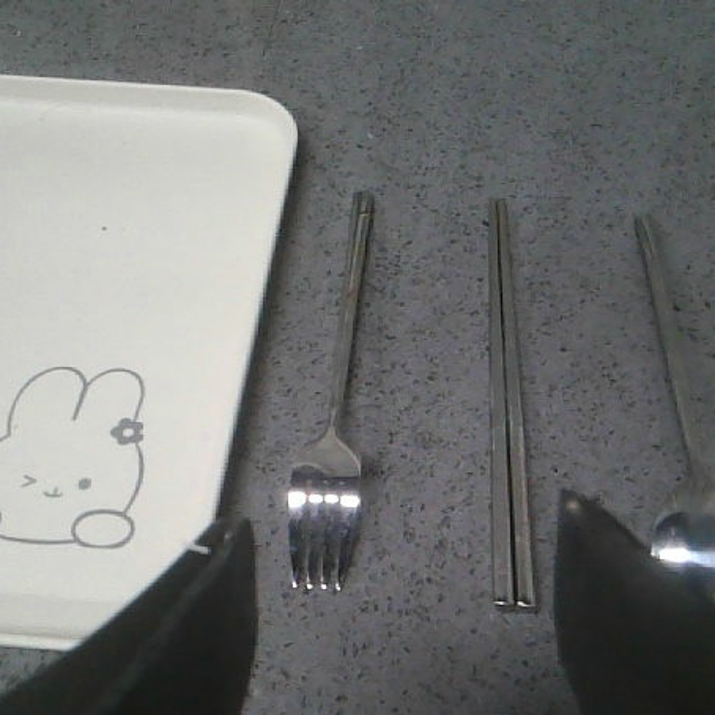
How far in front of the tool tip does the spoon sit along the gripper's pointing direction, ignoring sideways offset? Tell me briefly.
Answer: Something like 13.1 centimetres.
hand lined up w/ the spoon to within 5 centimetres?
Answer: No
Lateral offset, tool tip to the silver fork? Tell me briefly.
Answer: 2.9 centimetres left, more or less.
